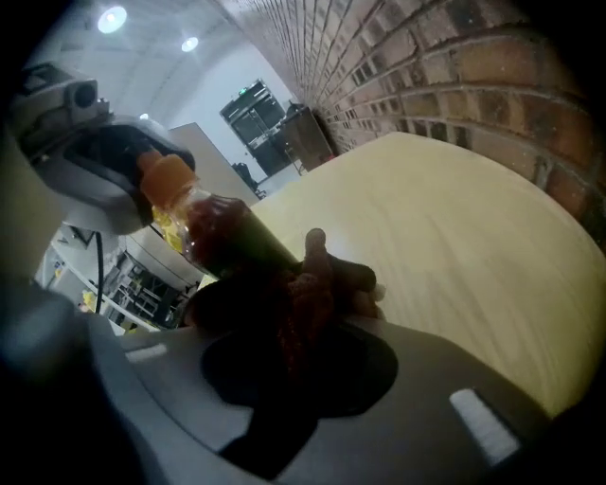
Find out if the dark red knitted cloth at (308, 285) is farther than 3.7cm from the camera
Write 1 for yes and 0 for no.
1
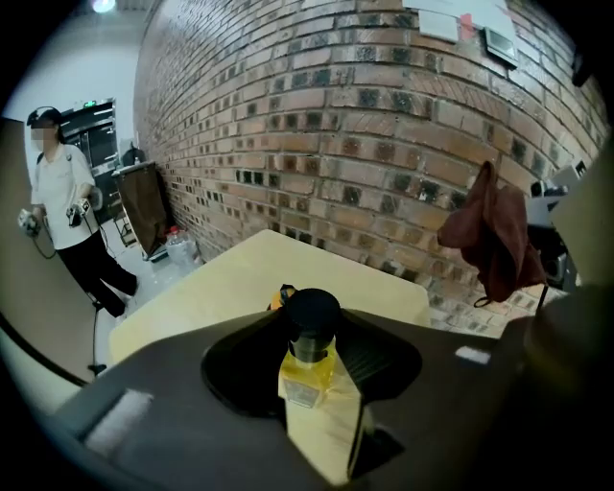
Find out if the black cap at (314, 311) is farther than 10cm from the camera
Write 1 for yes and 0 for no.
0
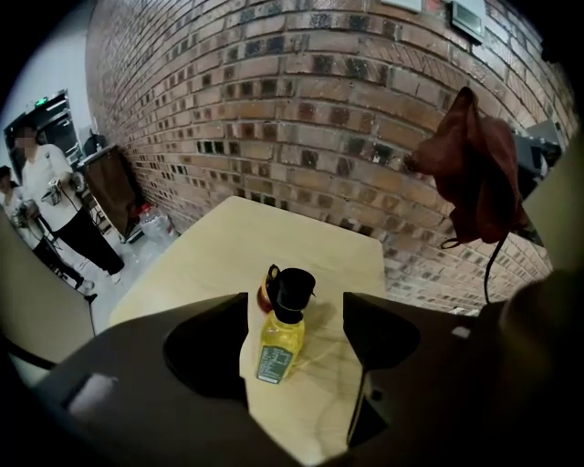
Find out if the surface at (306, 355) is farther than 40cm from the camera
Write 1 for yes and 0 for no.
0
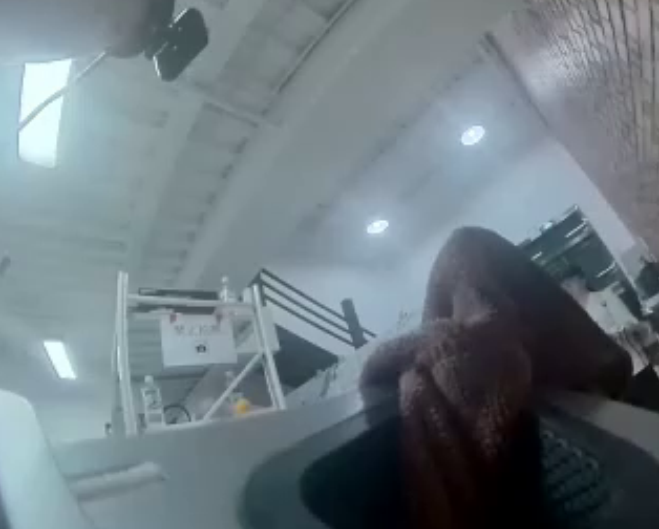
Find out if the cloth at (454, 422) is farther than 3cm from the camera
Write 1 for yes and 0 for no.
1
